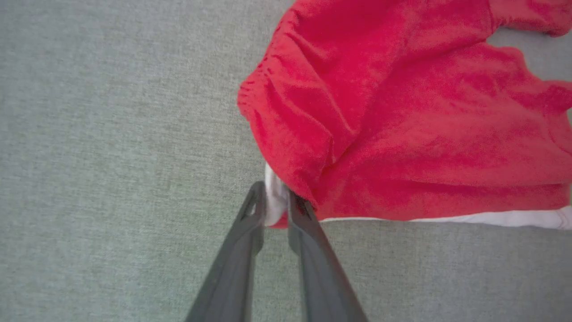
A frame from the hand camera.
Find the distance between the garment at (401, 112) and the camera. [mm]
Somewhere near 129 millimetres.
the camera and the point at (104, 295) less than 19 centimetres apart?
Yes
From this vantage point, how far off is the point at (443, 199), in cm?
It's roughly 12.6 centimetres from the lens.
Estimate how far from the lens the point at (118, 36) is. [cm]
12.3 centimetres from the camera.
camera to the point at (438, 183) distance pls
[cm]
Close to 12.6 centimetres.
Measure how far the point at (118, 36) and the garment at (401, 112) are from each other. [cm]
I get 17.2 centimetres.
